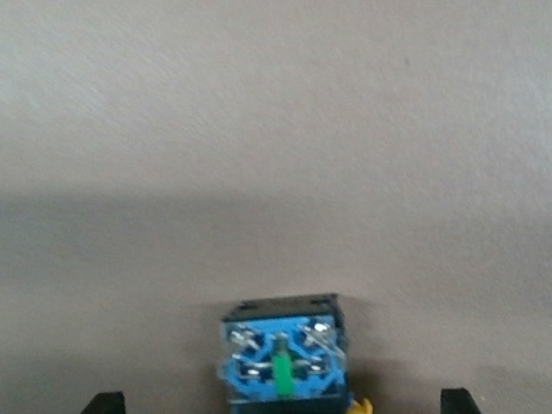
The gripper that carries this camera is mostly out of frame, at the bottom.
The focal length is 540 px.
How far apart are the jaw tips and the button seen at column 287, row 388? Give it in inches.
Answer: 0.6 inches.
